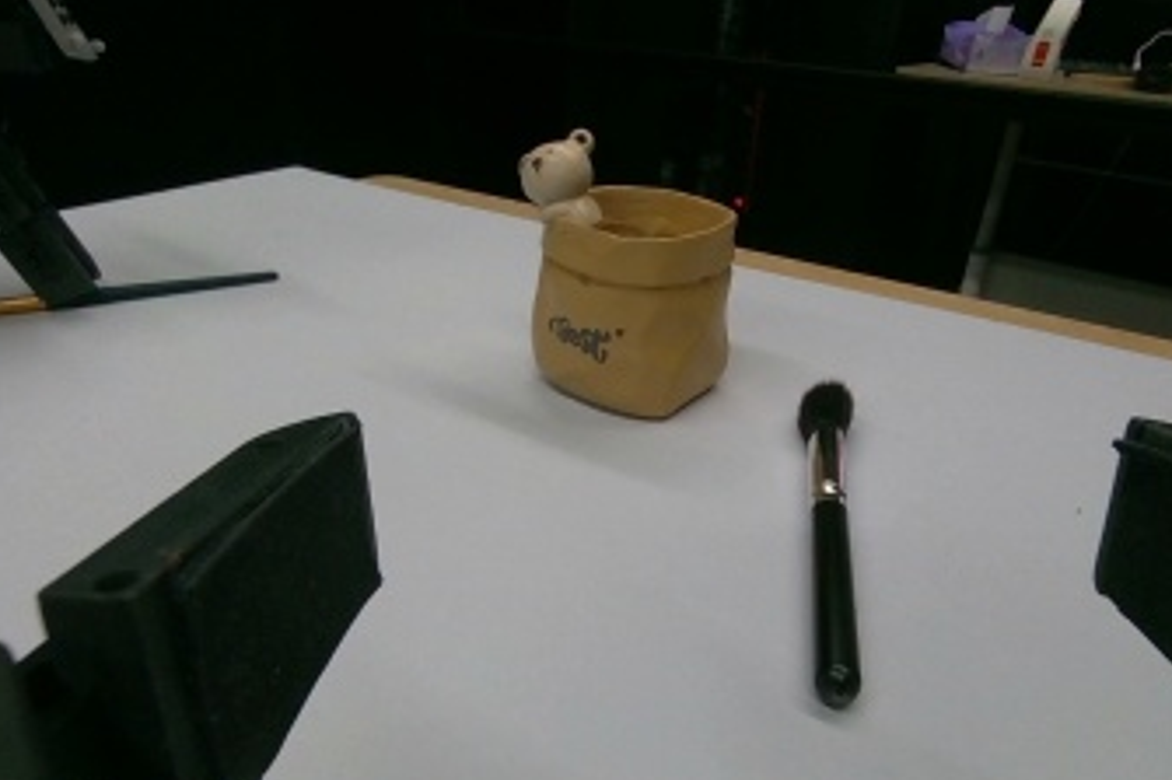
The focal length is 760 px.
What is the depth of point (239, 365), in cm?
34.2
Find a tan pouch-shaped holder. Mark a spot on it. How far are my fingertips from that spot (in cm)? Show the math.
Where the fingertips would meet: at (727, 457), depth ≈ 11.2 cm
Tan pouch-shaped holder: at (634, 271), depth ≈ 28.0 cm
Ahead = object depth - fingertip depth = 28.0 - 11.2 = 16.8 cm
Right of the fingertips ≈ -2.1 cm
Down from the fingertips ≈ -5.9 cm
Distance = √(ahead² + right² + down²) = √(16.8² + (-2.1)² + (-5.9)²) = 17.9 cm
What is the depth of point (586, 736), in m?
0.181
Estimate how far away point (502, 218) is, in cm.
56.2
